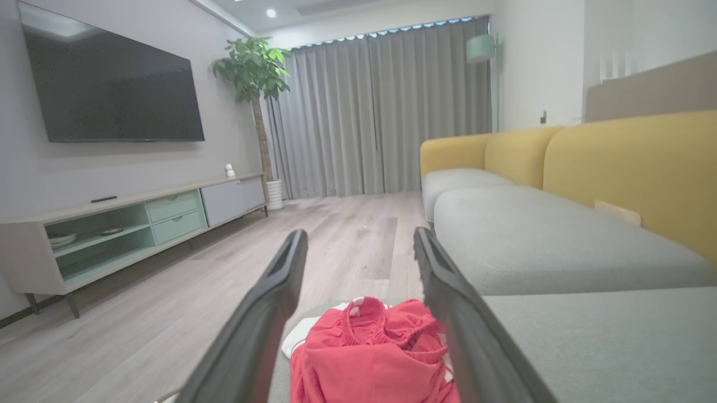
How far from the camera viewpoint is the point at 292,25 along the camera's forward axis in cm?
362.2

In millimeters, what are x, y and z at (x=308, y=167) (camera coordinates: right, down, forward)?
(-752, -688, 4114)

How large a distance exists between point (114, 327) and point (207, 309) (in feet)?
1.318

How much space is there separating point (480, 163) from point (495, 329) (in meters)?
3.035

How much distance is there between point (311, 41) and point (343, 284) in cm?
354.3

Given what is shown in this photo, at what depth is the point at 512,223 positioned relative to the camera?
0.892 m

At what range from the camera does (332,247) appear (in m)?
1.946

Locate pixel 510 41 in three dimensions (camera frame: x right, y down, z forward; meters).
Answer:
(1.543, -1.744, 2.700)

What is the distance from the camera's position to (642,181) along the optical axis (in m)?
0.846

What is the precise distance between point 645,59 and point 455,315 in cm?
222.4

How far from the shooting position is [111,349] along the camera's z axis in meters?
1.039

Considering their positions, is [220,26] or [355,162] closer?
[220,26]

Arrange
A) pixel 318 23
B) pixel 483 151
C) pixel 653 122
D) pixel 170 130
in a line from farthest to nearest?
pixel 318 23, pixel 483 151, pixel 170 130, pixel 653 122

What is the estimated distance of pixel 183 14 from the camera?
2.466 meters

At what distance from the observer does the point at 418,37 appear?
3.486 m

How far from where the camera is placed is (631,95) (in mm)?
1254

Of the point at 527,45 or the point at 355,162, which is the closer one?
the point at 527,45

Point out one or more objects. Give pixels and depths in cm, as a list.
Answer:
- TV cabinet (129, 223): 172.0 cm
- garment (369, 357): 25.2 cm
